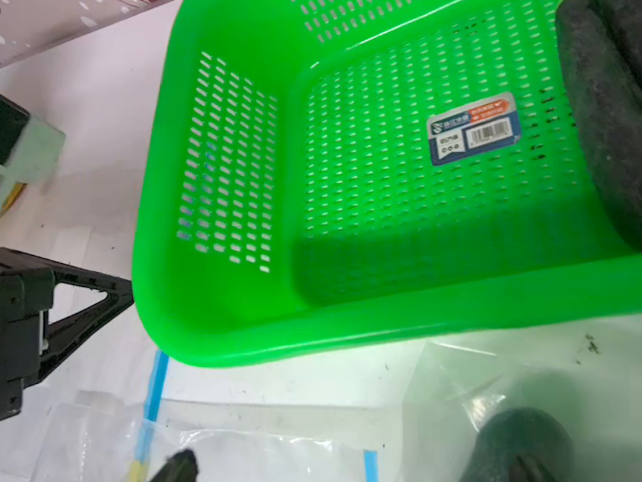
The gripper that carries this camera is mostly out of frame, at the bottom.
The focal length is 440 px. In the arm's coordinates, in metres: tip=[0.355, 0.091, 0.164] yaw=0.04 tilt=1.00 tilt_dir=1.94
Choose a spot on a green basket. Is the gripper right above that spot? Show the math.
Green basket: at (370, 13)
Going straight down, the gripper lands at: (477, 467)
Error right in the picture ≈ -0.045 m
Error up in the picture ≈ 0.274 m
Picture right, in the arm's axes = (cos(yaw), sin(yaw)) = (cos(0.04), sin(0.04)) = (0.999, 0.040)
Picture up, in the arm's axes = (-sin(yaw), cos(yaw)) = (-0.040, 0.999)
Move = error right · picture right + error up · picture up = -0.045 · (0.999, 0.040) + 0.274 · (-0.040, 0.999) = (-0.056, 0.272) m
New position = tip + move = (0.355, 0.091) + (-0.056, 0.272) = (0.299, 0.363) m
Length of the move = √((-0.056)² + 0.272²) = 0.278 m
Lined up (within 0.02 m)? 0.278 ≥ 0.02, so no
